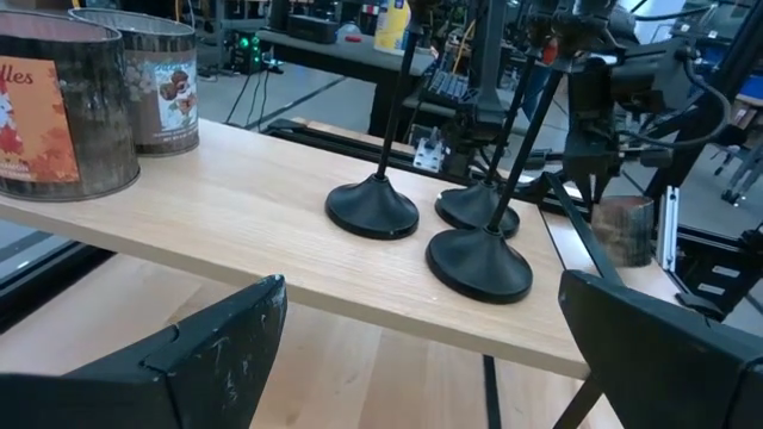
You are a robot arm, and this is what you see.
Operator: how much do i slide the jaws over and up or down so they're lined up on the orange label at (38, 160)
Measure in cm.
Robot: left by 19.5 cm, then up by 1.5 cm
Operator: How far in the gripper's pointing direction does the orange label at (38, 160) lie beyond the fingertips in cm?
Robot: roughly 10.5 cm
